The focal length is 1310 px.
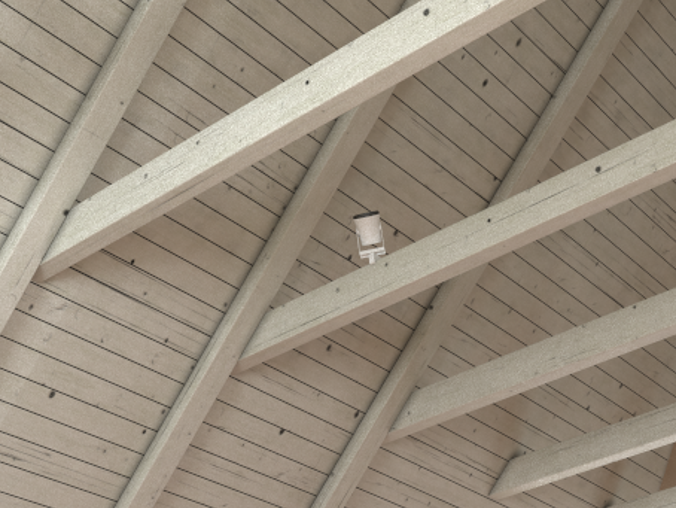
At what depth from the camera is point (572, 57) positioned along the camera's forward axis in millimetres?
3379

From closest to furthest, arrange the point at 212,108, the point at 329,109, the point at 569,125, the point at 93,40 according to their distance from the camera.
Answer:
the point at 329,109 → the point at 93,40 → the point at 212,108 → the point at 569,125

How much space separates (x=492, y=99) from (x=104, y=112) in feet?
3.65

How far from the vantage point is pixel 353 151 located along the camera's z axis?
9.65 ft

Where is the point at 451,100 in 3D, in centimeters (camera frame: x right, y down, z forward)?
(26, -36, 315)

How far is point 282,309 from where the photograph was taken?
2913mm

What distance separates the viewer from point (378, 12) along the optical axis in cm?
291

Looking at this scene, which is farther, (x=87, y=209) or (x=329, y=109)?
(x=87, y=209)

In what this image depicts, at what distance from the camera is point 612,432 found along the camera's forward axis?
12.1 feet

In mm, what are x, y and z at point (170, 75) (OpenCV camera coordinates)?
(-333, -352, 2603)

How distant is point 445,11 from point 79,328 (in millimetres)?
1038

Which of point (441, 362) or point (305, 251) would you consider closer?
point (305, 251)

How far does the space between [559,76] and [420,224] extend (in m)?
0.52

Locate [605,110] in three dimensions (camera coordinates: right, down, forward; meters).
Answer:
(0.69, -0.37, 3.54)

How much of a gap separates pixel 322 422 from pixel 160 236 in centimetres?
77

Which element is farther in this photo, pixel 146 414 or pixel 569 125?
pixel 569 125

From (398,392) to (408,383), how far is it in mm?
37

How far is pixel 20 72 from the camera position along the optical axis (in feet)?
7.81

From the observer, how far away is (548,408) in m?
3.87

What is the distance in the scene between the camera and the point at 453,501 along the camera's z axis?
12.2 ft

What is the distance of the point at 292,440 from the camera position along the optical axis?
3202mm

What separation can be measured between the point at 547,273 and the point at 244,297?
106 cm

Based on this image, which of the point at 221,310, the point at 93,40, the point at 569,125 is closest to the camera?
the point at 93,40
